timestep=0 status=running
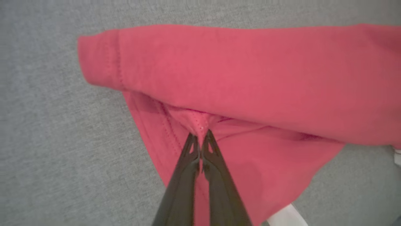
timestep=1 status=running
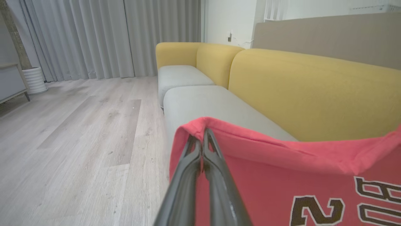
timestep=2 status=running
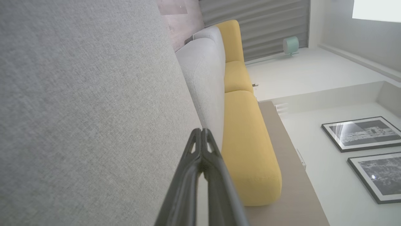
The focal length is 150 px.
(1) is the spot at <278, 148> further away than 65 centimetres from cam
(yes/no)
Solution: Yes.
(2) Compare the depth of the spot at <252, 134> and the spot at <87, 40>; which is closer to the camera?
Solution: The spot at <87, 40>.
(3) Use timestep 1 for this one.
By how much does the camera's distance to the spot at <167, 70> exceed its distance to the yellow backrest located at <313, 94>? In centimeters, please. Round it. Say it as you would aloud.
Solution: One hundred thirty-six centimetres.
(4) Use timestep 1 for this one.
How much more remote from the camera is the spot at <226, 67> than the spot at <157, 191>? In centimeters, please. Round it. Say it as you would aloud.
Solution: Sixty-two centimetres.
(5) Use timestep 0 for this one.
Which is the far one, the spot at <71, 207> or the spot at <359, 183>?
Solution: The spot at <359, 183>.
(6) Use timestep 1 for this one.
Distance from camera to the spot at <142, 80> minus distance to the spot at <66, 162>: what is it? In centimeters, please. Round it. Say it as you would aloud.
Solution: One hundred ninety-nine centimetres.
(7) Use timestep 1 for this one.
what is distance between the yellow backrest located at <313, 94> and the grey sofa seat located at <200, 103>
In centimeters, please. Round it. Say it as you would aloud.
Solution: Sixty centimetres.
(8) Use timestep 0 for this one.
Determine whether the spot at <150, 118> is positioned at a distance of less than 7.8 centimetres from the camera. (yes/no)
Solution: No.
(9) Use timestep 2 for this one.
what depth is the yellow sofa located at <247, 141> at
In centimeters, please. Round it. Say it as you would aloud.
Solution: One hundred five centimetres.
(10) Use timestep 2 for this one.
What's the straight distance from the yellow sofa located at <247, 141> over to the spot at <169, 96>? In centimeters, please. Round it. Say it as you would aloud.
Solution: Eighty-eight centimetres.
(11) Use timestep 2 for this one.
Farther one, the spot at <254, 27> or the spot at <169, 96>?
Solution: The spot at <254, 27>.
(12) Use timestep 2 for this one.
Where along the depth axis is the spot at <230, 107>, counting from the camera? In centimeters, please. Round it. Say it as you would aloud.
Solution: One hundred forty-eight centimetres.
